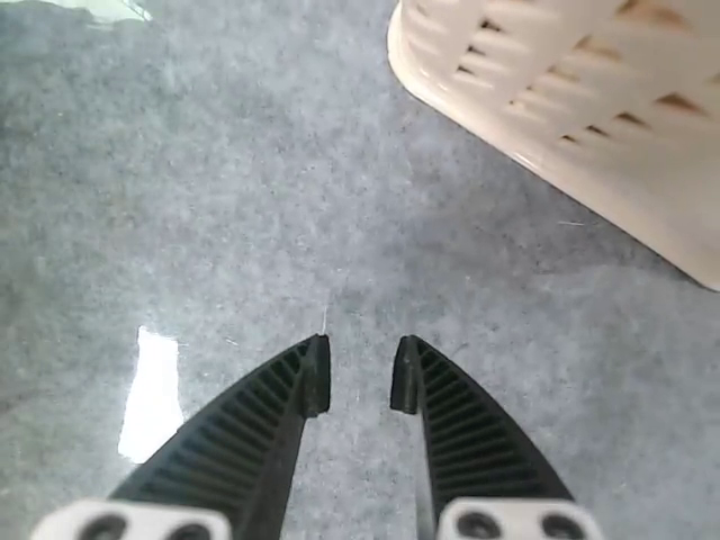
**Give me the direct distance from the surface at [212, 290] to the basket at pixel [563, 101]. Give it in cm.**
Straight line: 12.0 centimetres.

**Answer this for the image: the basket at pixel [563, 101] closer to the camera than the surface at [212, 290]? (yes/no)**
Yes.

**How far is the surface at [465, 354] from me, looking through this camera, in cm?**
The camera is 16.8 centimetres from the surface at [465, 354].

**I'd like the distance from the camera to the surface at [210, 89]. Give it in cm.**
Maybe 16.2 centimetres.

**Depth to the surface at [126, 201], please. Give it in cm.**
It's about 16.6 centimetres away.

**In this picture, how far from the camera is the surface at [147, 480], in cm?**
7.9 centimetres from the camera.

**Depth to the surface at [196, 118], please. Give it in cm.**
Approximately 16.3 centimetres.

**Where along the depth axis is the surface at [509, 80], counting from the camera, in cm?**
I'd say 11.2 centimetres.

